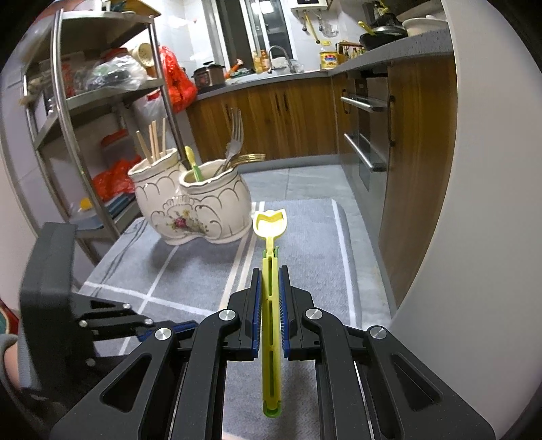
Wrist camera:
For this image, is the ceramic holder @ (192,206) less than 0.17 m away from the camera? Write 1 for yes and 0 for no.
0
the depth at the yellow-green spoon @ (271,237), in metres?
approx. 0.142 m
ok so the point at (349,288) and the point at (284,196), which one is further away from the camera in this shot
the point at (284,196)
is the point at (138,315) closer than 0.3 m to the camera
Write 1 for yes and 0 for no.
1
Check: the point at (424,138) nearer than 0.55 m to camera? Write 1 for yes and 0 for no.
1
